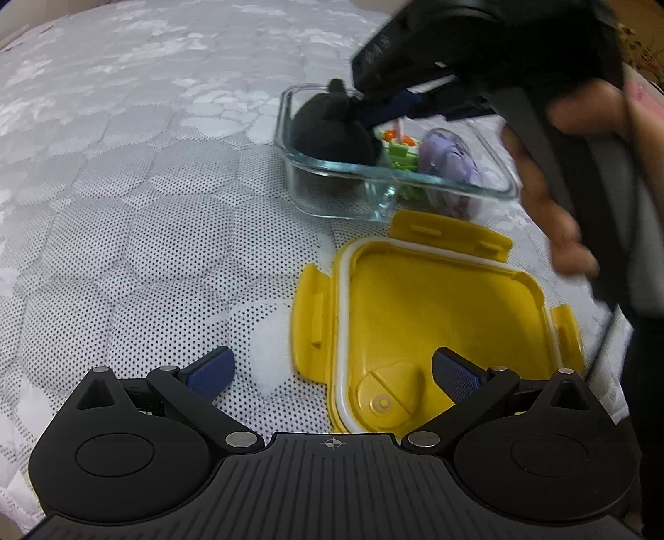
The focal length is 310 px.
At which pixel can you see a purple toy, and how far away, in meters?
(450, 162), 0.228 meters

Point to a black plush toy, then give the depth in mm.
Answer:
[332, 135], 188 mm

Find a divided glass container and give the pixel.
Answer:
[415, 180]

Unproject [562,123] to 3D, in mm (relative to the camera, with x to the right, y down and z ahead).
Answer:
(87, -57, 83)

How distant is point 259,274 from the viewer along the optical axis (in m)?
0.185

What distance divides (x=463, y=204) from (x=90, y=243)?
0.277m

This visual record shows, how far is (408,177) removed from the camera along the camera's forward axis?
19.3 cm

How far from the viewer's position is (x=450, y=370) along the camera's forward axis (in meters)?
0.119

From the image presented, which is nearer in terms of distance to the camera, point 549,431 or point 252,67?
point 549,431

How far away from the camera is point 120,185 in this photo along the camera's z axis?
0.192 m

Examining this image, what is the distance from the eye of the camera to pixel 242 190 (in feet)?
0.711

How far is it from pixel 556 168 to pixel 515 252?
0.184 meters

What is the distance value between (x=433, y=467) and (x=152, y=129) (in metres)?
0.315

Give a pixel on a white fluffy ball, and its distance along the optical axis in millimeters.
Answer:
[267, 353], 157 millimeters

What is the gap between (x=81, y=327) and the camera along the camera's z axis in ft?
0.437

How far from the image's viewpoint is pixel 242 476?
4.9 cm

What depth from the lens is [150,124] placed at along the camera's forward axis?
0.236m

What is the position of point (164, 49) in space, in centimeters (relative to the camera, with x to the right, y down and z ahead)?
(-26.8, -36.0, 34.6)

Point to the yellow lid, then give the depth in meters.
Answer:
[436, 307], 0.199 meters

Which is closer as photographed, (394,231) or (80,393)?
(80,393)

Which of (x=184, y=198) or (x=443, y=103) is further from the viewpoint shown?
(x=184, y=198)

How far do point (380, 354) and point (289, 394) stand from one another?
0.185ft
